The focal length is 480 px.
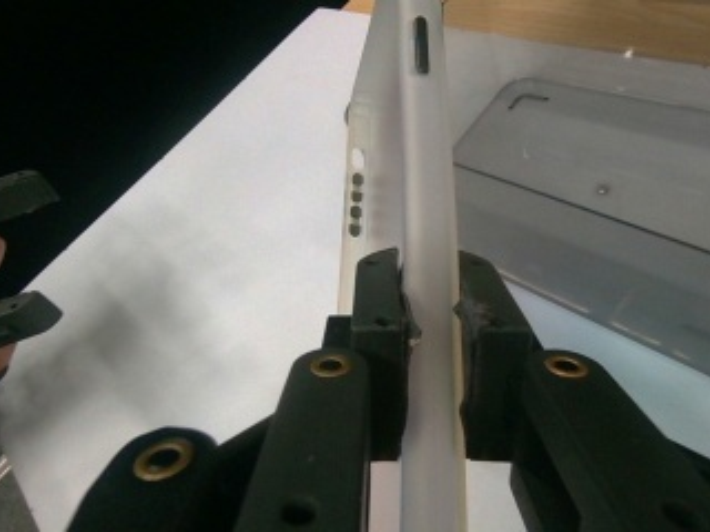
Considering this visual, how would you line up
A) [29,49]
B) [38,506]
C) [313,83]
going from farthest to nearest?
1. [29,49]
2. [313,83]
3. [38,506]

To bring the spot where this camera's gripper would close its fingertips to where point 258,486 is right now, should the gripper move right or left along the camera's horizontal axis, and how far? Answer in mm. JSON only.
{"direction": "left", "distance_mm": 23}

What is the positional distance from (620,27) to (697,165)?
173 mm

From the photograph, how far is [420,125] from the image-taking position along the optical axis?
0.369 feet

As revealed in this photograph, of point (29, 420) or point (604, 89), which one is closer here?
point (604, 89)

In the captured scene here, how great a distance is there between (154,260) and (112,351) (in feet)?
0.27

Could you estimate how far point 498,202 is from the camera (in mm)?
218

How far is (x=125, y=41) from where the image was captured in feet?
2.84

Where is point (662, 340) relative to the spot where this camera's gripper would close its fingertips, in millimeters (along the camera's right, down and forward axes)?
(132, 29, 108)

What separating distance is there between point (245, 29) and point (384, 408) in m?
1.12

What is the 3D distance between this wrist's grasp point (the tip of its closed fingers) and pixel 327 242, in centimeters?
24.6

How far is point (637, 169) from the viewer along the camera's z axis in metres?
0.29

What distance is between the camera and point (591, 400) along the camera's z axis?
64 millimetres

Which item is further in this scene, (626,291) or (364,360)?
(626,291)

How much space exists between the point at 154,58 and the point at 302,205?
28.21 inches

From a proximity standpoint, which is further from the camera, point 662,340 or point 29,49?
point 29,49

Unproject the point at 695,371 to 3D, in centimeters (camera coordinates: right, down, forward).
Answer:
(16.3, 5.1, 22.4)

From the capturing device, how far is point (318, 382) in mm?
70

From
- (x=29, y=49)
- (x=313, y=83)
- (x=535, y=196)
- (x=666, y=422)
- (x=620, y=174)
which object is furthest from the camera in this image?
(x=29, y=49)

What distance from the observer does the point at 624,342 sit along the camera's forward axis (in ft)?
0.79

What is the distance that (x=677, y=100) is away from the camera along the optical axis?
30.8 cm

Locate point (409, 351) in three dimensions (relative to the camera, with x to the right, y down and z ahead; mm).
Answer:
(10, 15, 87)

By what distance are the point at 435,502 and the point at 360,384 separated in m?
0.03

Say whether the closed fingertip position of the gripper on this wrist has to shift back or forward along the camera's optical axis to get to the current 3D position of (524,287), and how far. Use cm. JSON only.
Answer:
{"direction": "forward", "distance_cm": 16.0}

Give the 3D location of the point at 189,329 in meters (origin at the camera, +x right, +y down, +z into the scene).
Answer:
(-0.121, 0.047, 0.359)

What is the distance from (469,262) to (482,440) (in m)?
0.04

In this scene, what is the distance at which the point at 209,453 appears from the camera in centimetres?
6.0
